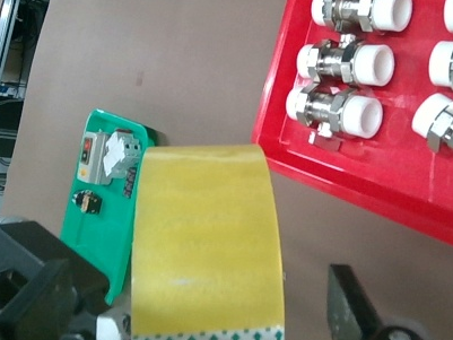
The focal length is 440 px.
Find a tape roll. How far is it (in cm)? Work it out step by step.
Location: (206, 245)
Opposite edges: (132, 264), (280, 264)
Span in the image = 280 - 132 = 148 px
Physical span: about 4.7 cm
Depth = focal length * physical span / span in the image = 440 * 4.7 / 148 = 14.0 cm
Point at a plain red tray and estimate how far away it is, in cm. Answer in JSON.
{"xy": [386, 174], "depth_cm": 43.5}
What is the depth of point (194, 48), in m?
0.730
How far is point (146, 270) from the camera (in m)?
0.138
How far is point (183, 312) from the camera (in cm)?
13.4
